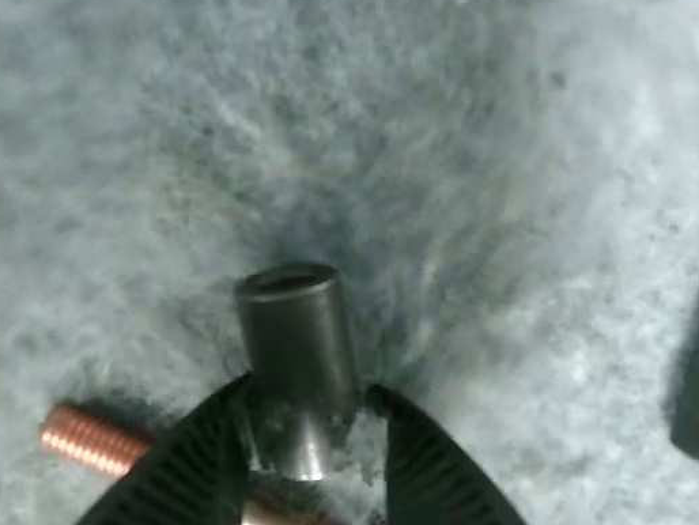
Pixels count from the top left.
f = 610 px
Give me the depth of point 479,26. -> roughly 10.6 cm
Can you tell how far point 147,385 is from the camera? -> roughly 11.9 cm
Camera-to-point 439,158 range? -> roughly 11.2 cm
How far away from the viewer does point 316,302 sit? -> roughly 9.9 cm
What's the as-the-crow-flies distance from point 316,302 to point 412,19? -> roughly 5.0 cm
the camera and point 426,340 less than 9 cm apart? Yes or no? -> no
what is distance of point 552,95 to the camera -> roughly 11.0 cm
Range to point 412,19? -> roughly 10.5 cm
